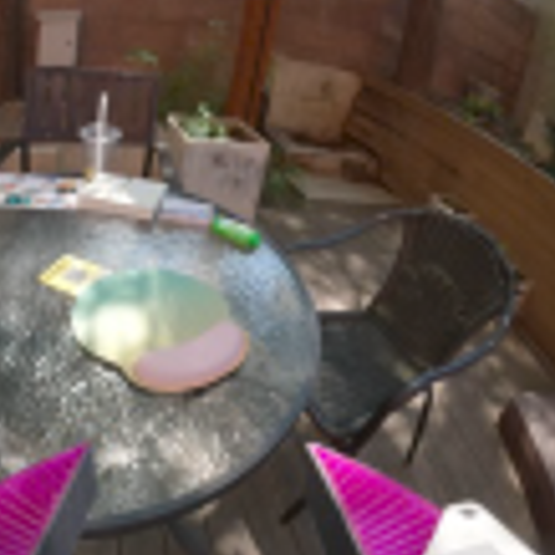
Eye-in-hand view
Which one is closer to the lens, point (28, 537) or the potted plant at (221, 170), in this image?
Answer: point (28, 537)
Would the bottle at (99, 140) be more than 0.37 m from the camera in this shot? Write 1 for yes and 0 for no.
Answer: 1
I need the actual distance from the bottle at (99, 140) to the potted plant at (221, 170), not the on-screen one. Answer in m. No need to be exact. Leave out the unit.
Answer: 1.3
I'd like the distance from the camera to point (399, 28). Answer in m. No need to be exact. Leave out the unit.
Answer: 3.8
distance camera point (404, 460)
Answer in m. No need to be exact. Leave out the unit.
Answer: 1.4
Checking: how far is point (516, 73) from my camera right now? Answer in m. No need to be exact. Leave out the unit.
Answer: 4.6
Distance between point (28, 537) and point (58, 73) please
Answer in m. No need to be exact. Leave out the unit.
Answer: 1.6
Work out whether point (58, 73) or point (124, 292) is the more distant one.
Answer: point (58, 73)
